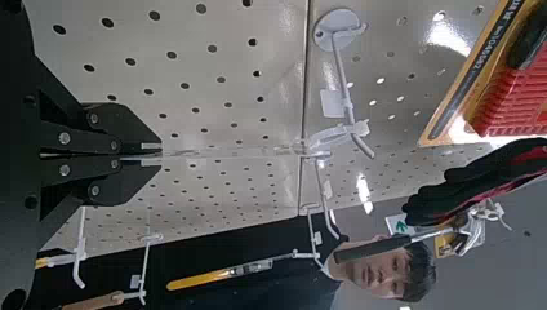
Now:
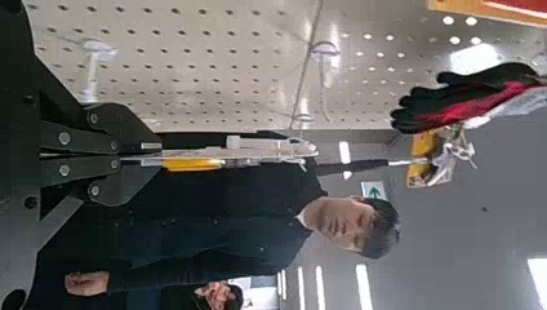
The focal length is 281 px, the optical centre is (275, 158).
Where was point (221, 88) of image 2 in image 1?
[218, 200]
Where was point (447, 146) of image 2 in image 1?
[471, 213]
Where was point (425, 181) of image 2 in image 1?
[455, 250]
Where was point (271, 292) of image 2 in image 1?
out of view
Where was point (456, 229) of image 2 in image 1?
[500, 259]
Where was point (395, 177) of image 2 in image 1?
hidden
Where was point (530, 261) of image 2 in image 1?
out of view
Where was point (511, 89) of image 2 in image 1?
[532, 174]
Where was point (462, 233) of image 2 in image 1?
[509, 263]
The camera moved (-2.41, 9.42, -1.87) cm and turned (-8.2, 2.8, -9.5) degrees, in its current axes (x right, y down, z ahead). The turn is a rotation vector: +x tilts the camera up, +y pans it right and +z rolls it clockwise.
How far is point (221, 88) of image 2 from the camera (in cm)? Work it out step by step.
Same point in image 1: (218, 200)
Lens distortion: small
Without the rotation = (218, 200) rotated by (8.2, -2.8, 9.5) degrees = (201, 149)
Shift in y = 149 - 88 = 61 px
Pixels from centre = 149 - 158 = -9 px
Depth = (focal length · move down - pixels from centre · move ahead) / shift = (281 · 9.42 - (-9) · (-1.87)) / 61 = (2647.02 - 16.83) / 61 = 2630.19 / 61 = 43.1 cm
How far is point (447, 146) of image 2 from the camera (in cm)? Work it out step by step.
Same point in image 1: (471, 213)
Lens distortion: small
Without the rotation = (471, 213) rotated by (8.2, -2.8, 9.5) degrees = (439, 200)
Shift in y = 200 - 146 = 54 px
Pixels from centre = 200 - 158 = 42 px
Depth = (focal length · move down - pixels from centre · move ahead) / shift = (281 · 9.42 - 42 · (-1.87)) / 54 = (2647.02 - (-78.54)) / 54 = 2725.56 / 54 = 50.5 cm
